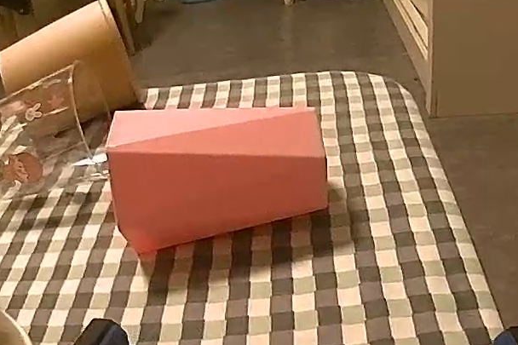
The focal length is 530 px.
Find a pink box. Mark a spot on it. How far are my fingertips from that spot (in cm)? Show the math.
Where the fingertips would meet: pixel (316, 330), depth ≈ 12.9 cm
Pink box: pixel (186, 172), depth ≈ 22.3 cm
Ahead = object depth − fingertip depth = 22.3 − 12.9 = 9.4 cm
Right of the fingertips ≈ -5.5 cm
Down from the fingertips ≈ -4.2 cm
Total distance = √(ahead² + right² + down²) = √(9.4² + (-5.5)² + (-4.2)²) = 11.7 cm
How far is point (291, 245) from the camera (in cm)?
24.6
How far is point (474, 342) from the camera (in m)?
0.191
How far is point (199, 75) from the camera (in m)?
1.699
